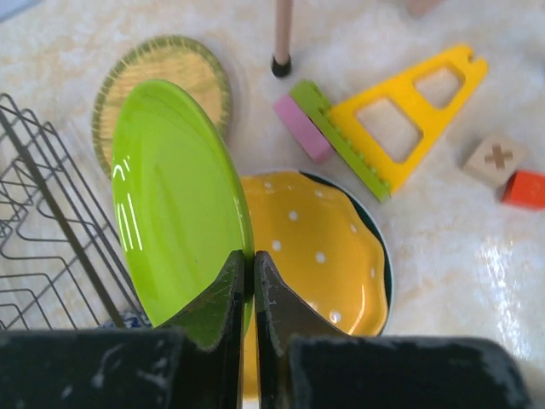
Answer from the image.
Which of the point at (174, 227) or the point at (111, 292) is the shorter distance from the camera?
point at (174, 227)
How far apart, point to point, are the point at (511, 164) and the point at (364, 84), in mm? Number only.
142
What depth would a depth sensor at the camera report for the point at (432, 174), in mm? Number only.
318
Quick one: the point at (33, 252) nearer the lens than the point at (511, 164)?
No.
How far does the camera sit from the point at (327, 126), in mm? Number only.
321
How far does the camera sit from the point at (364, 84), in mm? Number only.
345
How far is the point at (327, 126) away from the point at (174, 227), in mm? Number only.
174
